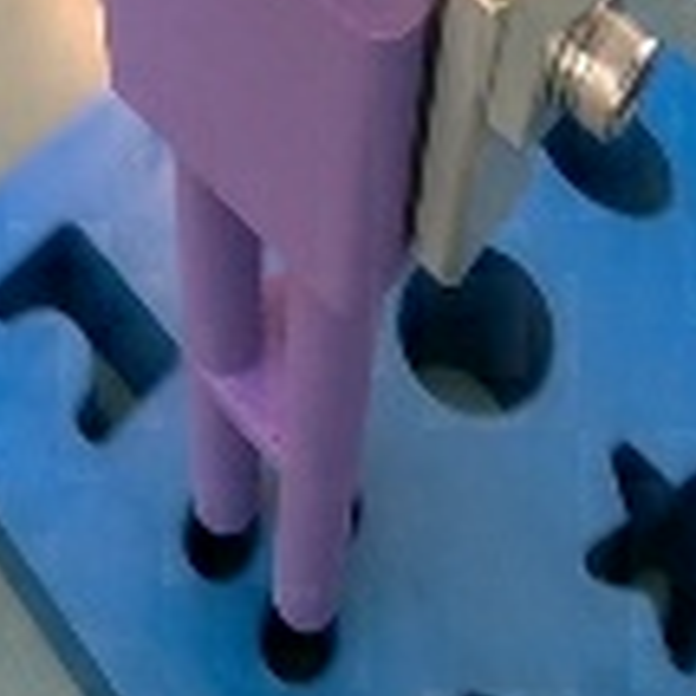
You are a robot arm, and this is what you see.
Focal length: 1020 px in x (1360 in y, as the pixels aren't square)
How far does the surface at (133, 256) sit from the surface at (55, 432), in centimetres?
4.6 centimeters

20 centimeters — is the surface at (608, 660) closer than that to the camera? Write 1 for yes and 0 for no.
0

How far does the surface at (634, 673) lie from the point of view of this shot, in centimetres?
24.6 centimeters

